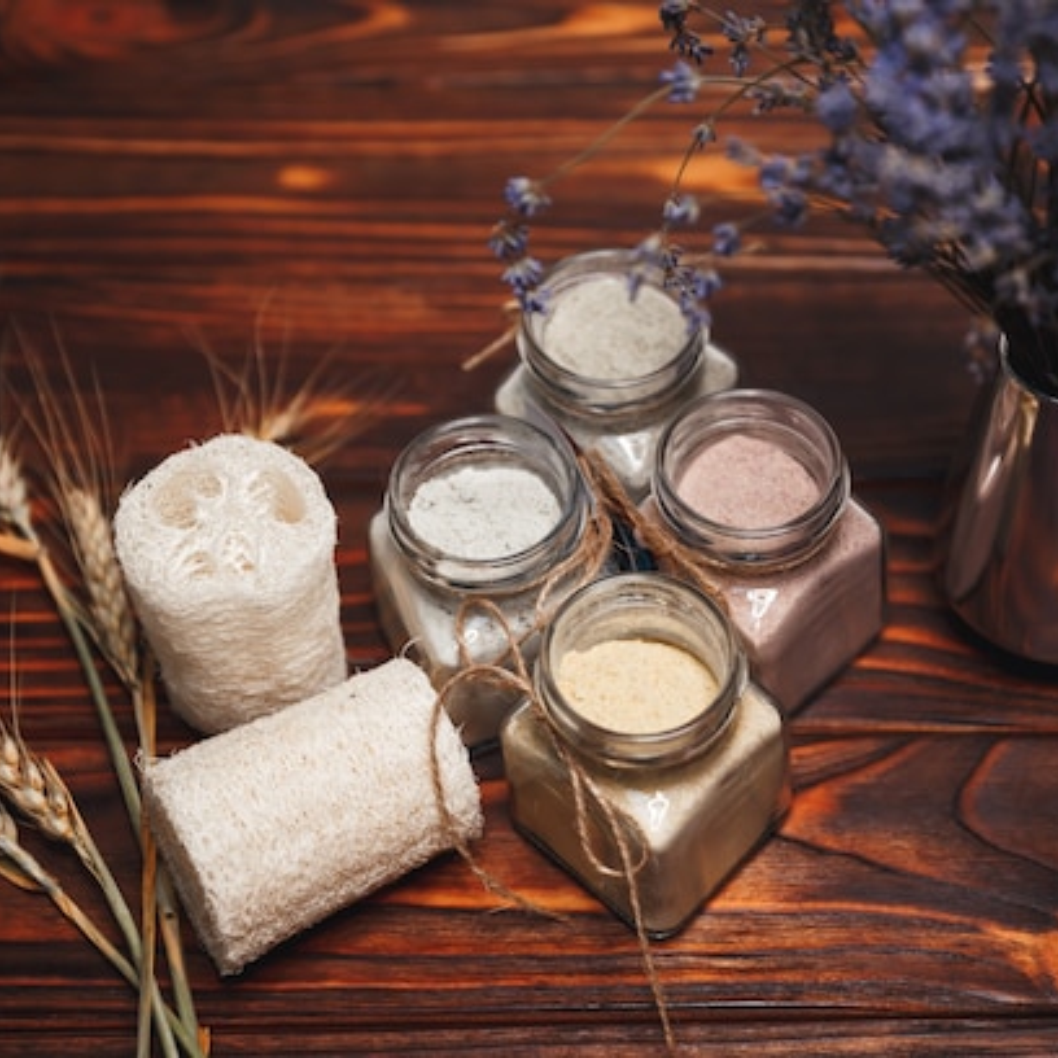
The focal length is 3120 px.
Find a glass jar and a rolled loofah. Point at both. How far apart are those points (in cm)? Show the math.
Glass jar: at (646, 748), depth ≈ 79.5 cm
Rolled loofah: at (309, 810), depth ≈ 81.7 cm
Offset in the image plane ≈ 9.0 cm
Depth offset = 81.7 - 79.5 = 2.2 cm
Distance = sqrt(offset in the image plane^2 + depth offset^2) = sqrt(9.0^2 + 2.2^2) = 9.3 cm
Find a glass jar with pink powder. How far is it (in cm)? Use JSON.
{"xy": [774, 532], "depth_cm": 83.2}
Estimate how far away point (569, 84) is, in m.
1.021
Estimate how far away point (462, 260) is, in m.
0.976
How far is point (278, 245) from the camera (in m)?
0.984
